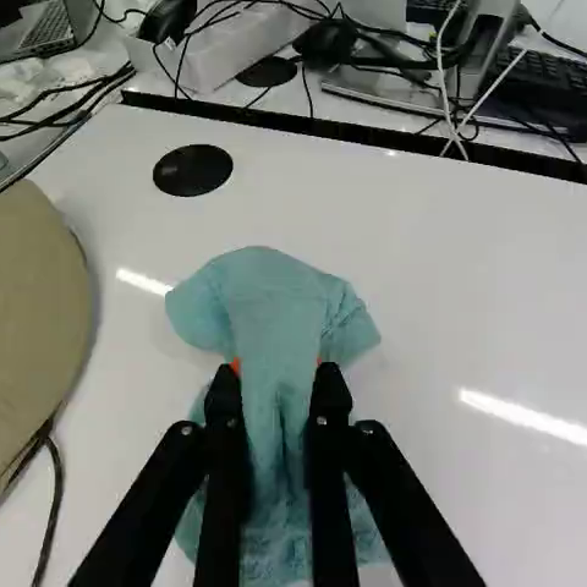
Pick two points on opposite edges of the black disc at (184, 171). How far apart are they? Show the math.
Physical size ≈ 8.6 cm
Endpoints: (153, 171), (231, 171)
Size in pixels = 231 - 153 = 78 px
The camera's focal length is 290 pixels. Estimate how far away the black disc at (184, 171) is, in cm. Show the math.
Distance from the camera = focal length * physical size / size in pixels = 290 * 8.6 / 78 = 32.0 cm
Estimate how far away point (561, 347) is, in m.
0.20
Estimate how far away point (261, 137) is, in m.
0.34
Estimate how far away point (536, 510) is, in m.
0.16
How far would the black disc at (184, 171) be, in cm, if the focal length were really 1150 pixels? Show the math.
Distance from the camera = focal length * physical size / size in pixels = 1150 * 8.6 / 78 = 126.8 cm
